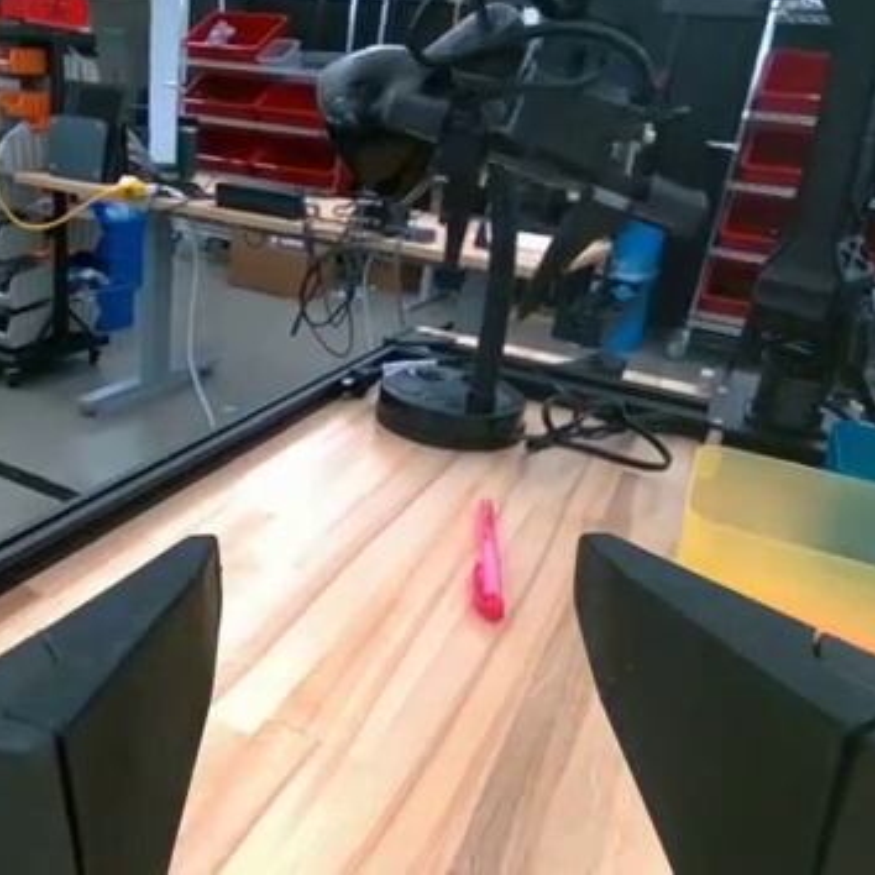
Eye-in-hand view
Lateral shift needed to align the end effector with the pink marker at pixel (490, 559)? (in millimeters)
Right: 79 mm.
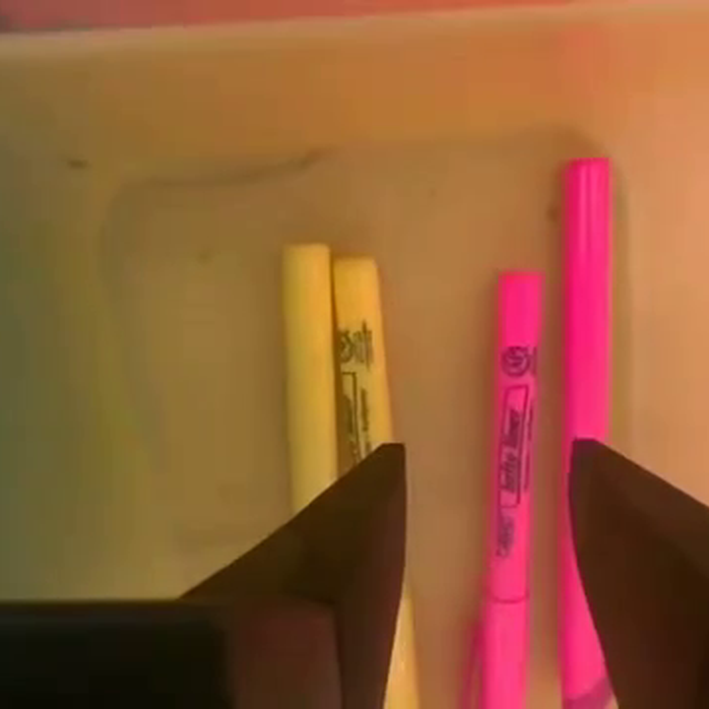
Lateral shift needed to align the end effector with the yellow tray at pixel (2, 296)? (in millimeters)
Left: 93 mm.
